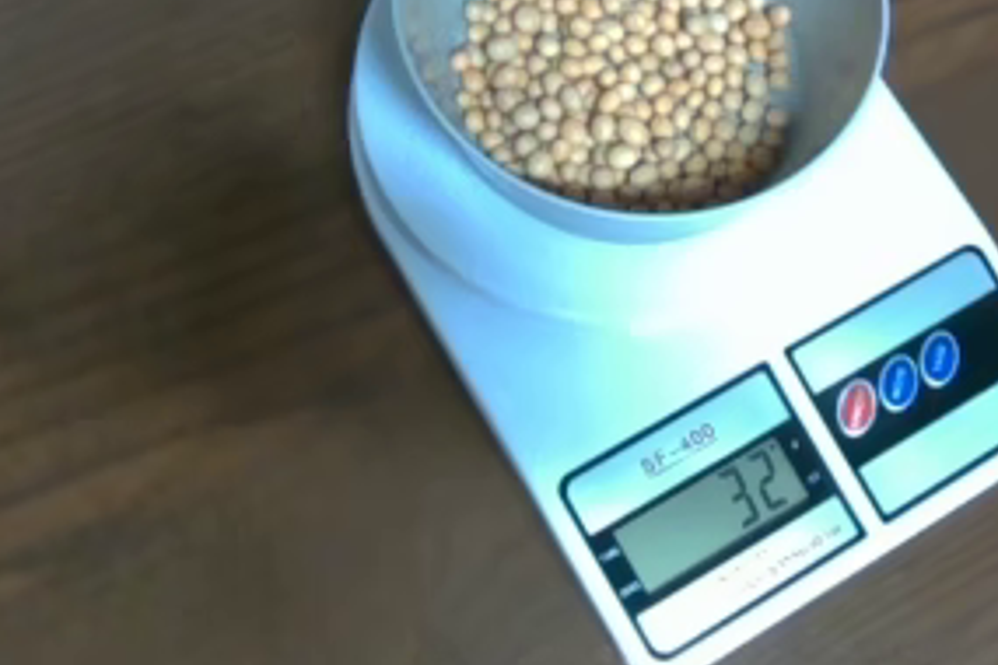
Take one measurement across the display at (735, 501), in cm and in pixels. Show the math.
Real size ≈ 5.2 cm
Edges: (631, 564), (793, 467)
Size in pixels = √((793 − 631)² + (564 − 467)²) = 189 px
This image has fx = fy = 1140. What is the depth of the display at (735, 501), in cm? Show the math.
Depth = focal length × real size / size in pixels = 1140 × 5.2 / 189 = 31.4 cm
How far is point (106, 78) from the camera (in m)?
0.342
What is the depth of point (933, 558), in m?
0.328
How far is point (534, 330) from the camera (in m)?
0.310
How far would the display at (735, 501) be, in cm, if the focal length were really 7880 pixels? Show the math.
Depth = focal length × real size / size in pixels = 7880 × 5.2 / 189 = 216.8 cm
